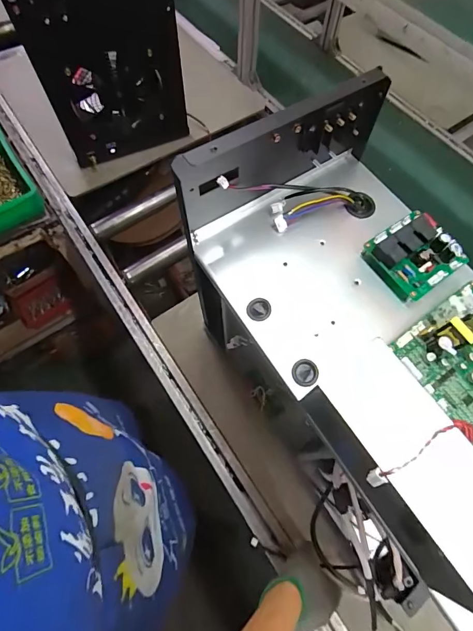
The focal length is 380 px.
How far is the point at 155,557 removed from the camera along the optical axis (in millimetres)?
529

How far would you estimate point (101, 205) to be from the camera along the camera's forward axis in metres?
1.094

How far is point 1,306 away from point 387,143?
1263 mm

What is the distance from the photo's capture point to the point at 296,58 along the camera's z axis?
1.160 meters

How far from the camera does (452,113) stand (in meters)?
1.170

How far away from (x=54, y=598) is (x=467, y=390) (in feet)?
1.268

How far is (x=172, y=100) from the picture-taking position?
0.815 metres

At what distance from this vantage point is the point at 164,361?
772 millimetres

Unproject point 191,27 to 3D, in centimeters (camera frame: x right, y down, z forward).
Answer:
(-14.7, -93.4, 109.5)

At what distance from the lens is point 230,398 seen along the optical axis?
755 mm

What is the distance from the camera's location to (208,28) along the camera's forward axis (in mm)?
1234

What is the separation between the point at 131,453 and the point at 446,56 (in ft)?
2.885

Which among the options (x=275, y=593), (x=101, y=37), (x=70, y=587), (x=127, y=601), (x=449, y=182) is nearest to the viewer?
(x=70, y=587)

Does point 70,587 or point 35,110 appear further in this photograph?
point 35,110

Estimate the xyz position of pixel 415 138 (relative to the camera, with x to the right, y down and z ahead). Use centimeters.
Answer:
(56.3, -55.6, 107.9)

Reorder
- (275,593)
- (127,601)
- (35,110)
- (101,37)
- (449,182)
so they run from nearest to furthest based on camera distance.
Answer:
1. (127,601)
2. (275,593)
3. (101,37)
4. (449,182)
5. (35,110)

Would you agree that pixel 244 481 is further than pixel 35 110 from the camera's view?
No

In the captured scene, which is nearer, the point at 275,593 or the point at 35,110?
the point at 275,593

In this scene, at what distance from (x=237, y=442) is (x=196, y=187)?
0.500 metres

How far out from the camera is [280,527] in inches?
26.65

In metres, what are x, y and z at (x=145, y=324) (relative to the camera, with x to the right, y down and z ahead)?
(-0.180, 0.008, 0.792)

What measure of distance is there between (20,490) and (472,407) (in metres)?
0.401

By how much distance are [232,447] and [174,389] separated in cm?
14.8
